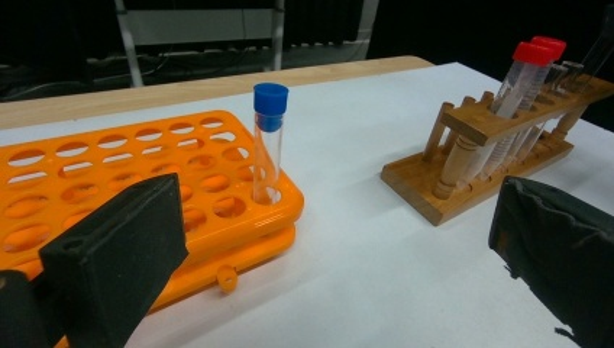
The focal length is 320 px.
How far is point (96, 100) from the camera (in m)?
0.370
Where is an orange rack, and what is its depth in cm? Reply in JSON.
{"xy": [64, 173], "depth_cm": 18.3}
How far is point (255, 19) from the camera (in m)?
1.681
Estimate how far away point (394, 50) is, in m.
1.364
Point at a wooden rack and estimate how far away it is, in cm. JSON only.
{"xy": [423, 176], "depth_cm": 27.5}
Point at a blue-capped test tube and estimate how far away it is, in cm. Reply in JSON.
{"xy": [270, 92], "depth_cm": 14.4}
